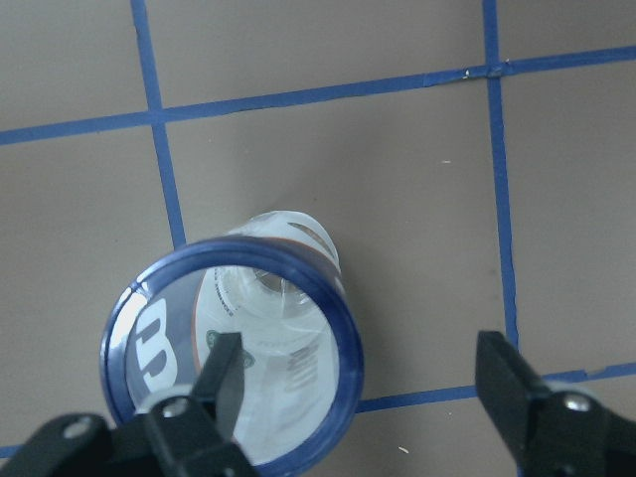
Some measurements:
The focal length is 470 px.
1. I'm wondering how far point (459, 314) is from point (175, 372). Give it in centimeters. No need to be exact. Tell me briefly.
Point (175, 372) and point (459, 314) are 24 centimeters apart.
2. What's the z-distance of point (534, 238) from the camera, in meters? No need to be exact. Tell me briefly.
The camera sees point (534, 238) at a depth of 0.35 meters.
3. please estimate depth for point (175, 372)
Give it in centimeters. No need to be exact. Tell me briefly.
Point (175, 372) has a depth from the camera of 18 centimeters.
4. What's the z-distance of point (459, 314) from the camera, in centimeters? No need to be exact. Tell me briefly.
Point (459, 314) is at a depth of 35 centimeters.
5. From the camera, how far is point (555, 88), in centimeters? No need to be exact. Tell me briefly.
From the lens, point (555, 88) is about 34 centimeters away.
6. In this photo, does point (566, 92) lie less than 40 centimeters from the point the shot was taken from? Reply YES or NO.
YES
